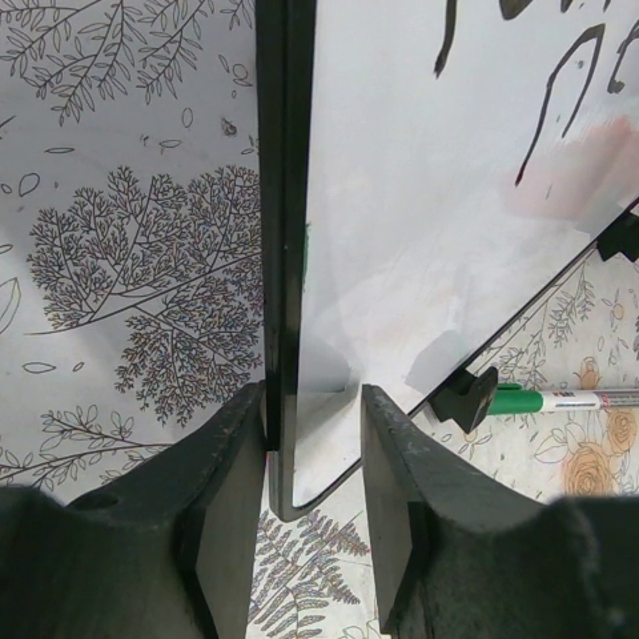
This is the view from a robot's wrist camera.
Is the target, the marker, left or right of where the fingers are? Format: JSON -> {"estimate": "right"}
